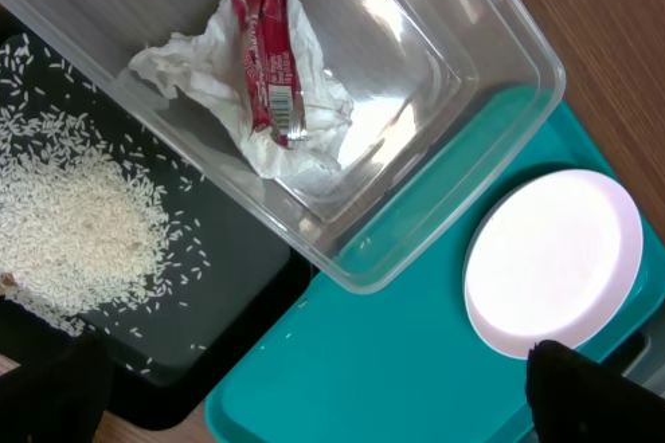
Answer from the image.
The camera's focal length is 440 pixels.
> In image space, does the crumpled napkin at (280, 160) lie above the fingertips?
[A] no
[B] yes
B
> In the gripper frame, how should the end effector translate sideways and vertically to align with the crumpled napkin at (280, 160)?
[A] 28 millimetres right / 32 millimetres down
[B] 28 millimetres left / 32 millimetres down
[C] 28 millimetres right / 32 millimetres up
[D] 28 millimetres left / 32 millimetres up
B
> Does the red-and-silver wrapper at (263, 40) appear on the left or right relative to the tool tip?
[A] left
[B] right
A
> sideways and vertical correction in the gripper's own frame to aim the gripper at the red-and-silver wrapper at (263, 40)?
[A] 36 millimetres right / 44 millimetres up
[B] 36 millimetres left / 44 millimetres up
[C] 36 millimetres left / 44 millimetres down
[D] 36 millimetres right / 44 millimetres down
B
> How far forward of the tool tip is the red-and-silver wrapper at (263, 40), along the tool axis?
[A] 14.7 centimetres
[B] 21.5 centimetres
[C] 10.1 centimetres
B
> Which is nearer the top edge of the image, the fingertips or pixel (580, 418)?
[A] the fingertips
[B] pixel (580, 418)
A
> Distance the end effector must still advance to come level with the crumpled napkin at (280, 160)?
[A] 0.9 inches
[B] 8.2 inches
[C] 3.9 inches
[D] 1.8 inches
B
